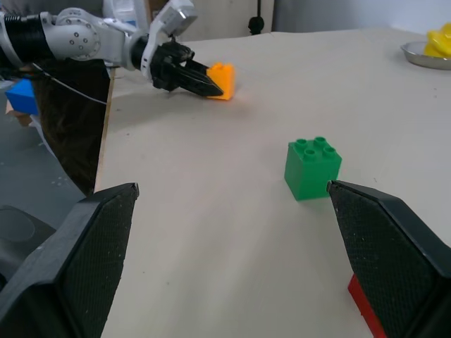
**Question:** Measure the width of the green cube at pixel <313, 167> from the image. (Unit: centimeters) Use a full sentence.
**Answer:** The width across the green cube at pixel <313, 167> works out to 4.7 centimeters.

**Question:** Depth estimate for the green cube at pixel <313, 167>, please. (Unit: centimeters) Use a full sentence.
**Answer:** The green cube at pixel <313, 167> is at a depth of 21.5 centimeters.

